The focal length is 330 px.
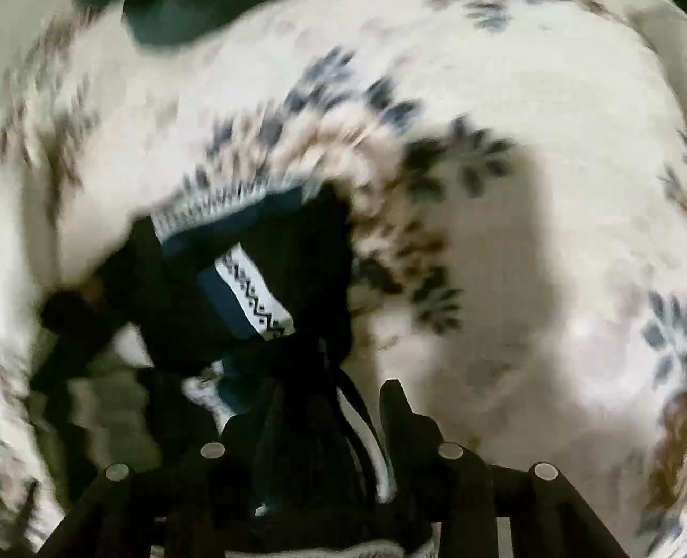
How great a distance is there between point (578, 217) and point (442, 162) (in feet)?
0.233

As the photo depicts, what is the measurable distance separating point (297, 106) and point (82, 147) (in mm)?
192

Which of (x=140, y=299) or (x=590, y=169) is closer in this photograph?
(x=590, y=169)

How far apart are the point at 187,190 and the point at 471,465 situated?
0.183 metres

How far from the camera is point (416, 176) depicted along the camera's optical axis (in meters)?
0.146

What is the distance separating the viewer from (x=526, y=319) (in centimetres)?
13.8

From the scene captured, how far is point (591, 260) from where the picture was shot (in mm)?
120

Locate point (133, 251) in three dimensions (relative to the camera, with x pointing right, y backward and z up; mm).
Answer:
(-130, -174, 19)

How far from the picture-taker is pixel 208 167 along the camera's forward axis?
0.164 metres

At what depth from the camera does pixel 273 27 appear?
159mm

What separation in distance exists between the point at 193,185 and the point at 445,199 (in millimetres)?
134

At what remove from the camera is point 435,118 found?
139 mm

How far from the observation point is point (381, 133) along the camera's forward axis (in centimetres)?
14.5

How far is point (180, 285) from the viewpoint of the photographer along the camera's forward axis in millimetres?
164

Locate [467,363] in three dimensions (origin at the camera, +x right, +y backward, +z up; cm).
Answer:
(6.0, -14.6, -4.0)

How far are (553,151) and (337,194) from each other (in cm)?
11.0

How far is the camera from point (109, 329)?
185mm

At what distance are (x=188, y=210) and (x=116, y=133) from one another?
106 millimetres

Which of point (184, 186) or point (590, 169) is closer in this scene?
point (590, 169)

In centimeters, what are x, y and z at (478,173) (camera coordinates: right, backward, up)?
(6.3, -13.8, 5.0)
